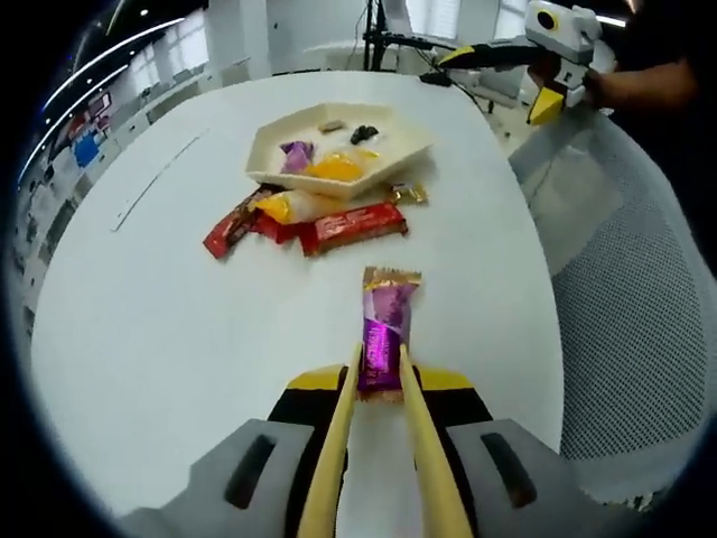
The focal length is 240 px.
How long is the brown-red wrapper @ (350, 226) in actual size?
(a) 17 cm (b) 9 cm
b
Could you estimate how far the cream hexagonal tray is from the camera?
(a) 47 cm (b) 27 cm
b
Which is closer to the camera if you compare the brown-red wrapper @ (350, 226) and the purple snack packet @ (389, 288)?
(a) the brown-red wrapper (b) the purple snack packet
b
